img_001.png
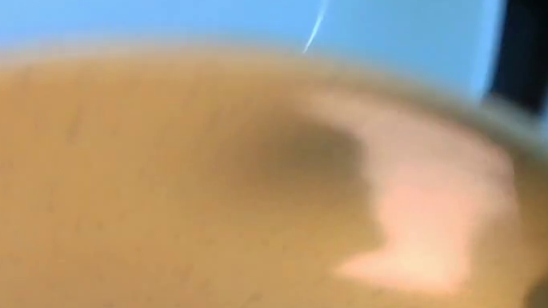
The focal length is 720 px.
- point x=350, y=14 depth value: 17 cm
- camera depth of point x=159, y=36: 15 cm
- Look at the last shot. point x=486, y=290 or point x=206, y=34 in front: Point x=486, y=290
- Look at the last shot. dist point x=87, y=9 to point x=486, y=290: 10 cm
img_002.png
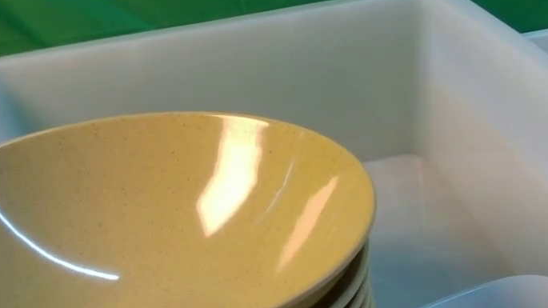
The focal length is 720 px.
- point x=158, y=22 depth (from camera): 63 cm
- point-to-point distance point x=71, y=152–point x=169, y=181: 6 cm
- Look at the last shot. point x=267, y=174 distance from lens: 40 cm
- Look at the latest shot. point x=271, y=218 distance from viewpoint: 39 cm
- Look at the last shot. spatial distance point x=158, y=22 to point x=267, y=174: 27 cm
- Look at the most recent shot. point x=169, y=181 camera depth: 43 cm
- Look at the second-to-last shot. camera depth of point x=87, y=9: 15 cm
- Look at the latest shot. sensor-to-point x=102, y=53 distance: 61 cm
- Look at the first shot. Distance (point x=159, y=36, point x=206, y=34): 1 cm
